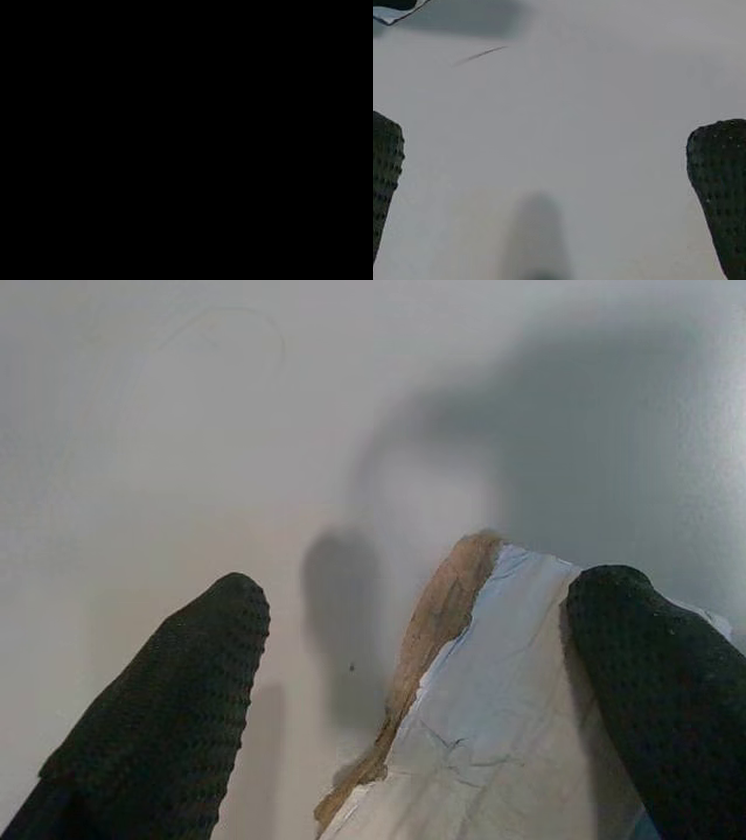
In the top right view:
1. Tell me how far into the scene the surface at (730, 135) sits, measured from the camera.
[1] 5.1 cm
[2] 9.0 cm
[2] 9.0 cm
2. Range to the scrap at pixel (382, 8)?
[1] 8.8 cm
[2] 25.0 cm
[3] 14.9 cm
[2] 25.0 cm
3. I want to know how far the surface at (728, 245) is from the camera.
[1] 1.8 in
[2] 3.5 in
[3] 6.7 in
[2] 3.5 in
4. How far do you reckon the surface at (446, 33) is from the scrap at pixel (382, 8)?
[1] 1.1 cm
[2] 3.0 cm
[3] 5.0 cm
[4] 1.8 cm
[3] 5.0 cm
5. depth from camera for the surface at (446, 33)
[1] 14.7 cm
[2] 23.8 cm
[2] 23.8 cm
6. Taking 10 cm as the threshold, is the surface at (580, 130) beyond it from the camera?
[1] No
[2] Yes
[2] Yes
